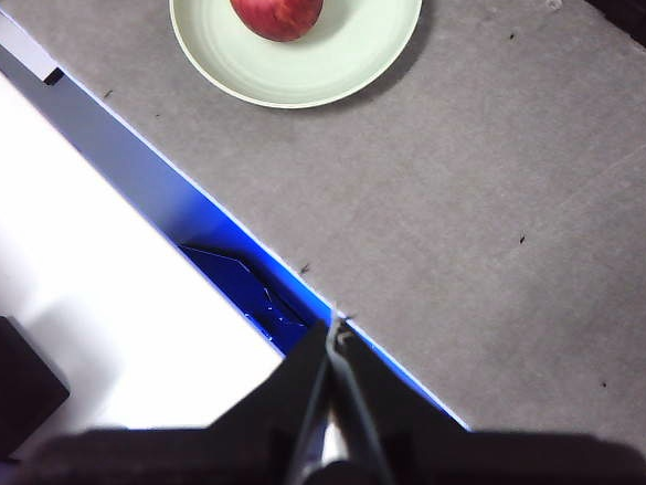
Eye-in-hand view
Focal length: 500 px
How far does the camera sit from the spot at pixel (x=532, y=334)?
a: 672 mm b: 1280 mm c: 353 mm d: 2437 mm

c

What is the depth value of the spot at pixel (x=617, y=211)?
a: 363 mm b: 1262 mm c: 195 mm d: 677 mm

a

what is distance of the spot at pixel (x=216, y=84) to the camera
a: 791 mm b: 185 mm c: 89 mm d: 382 mm

d

distance camera the spot at pixel (x=417, y=171)
a: 548 mm b: 382 mm

b

